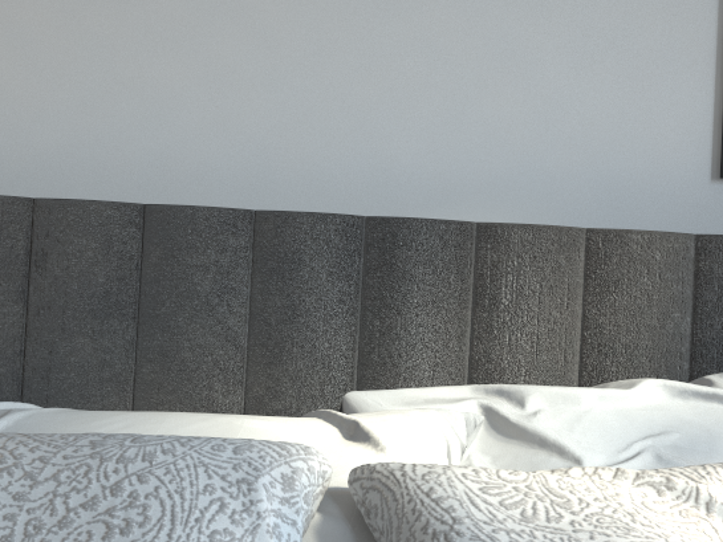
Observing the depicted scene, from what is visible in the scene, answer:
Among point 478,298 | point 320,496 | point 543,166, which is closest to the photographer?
point 320,496

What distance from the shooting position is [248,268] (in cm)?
180

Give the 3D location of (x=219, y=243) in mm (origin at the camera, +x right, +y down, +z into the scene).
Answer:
(-214, -42, 1804)

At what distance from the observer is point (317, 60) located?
1.98m

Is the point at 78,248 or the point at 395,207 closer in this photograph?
the point at 78,248

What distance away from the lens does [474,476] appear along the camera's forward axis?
127 cm

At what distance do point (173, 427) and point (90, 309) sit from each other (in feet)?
1.02

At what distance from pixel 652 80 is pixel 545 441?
2.26 ft

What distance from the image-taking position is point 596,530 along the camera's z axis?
1.18 meters

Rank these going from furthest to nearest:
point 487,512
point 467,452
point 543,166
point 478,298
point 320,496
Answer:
point 543,166 > point 478,298 > point 467,452 > point 320,496 > point 487,512

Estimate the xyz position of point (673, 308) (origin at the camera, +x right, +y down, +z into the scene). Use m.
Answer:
(0.47, 0.06, 1.76)

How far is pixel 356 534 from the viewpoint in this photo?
129 cm

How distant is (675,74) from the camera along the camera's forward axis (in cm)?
194

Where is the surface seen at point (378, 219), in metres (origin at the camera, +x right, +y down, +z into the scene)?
(0.03, -0.08, 1.79)

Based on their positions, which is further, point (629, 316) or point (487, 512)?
point (629, 316)

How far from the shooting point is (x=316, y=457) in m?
1.33

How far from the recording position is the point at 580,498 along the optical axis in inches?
49.2

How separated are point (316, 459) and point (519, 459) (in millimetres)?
398

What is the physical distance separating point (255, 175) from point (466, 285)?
1.40 ft

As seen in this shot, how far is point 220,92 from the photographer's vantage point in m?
1.98

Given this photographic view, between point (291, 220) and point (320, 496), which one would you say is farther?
point (291, 220)

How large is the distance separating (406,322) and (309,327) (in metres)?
0.15

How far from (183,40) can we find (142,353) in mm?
542
